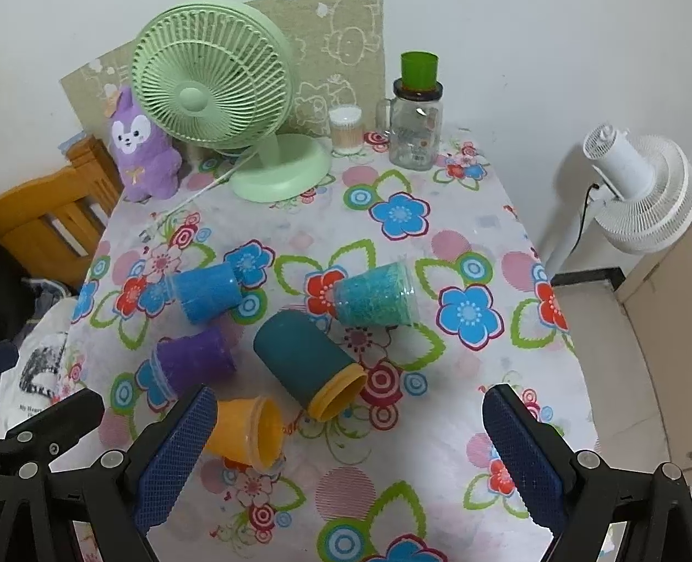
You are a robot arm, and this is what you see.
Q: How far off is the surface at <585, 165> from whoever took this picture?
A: 26.4 in
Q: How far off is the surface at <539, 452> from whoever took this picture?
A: 2.7 in
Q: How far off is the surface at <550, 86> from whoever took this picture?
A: 19.9 in
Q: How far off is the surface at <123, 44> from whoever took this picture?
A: 14.7 in
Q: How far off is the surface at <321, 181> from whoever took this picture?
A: 20.4 in
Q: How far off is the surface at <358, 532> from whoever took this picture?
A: 9.9 in
